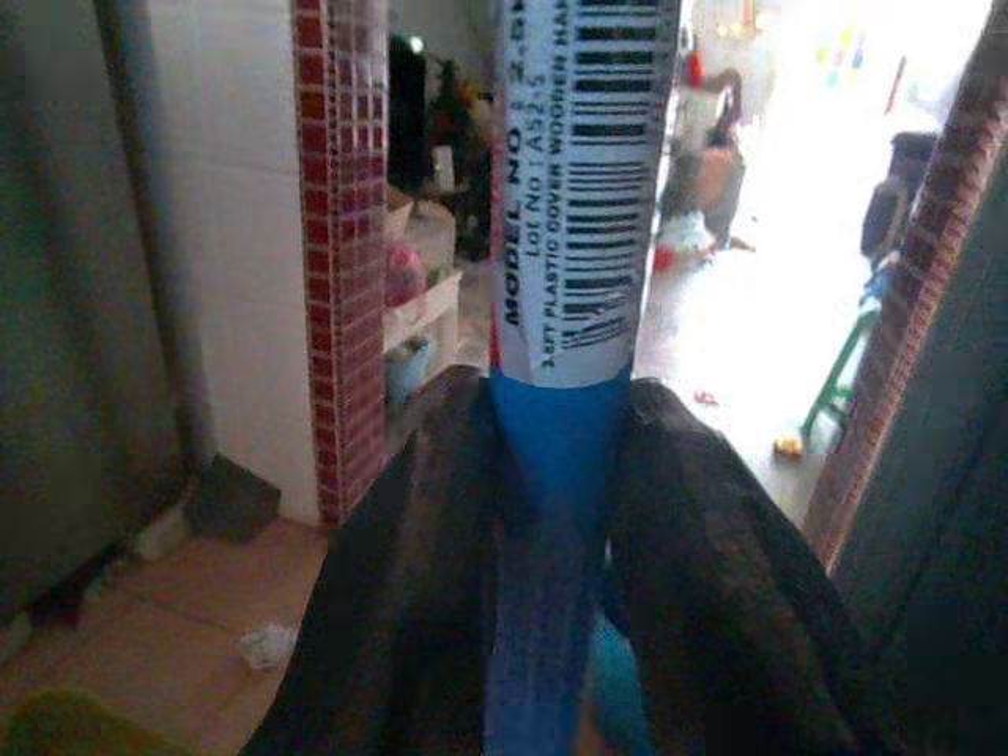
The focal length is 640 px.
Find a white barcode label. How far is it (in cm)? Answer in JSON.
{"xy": [583, 63], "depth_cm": 6.3}
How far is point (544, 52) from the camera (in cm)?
6.3
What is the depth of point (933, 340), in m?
0.82
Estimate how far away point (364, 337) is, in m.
1.16
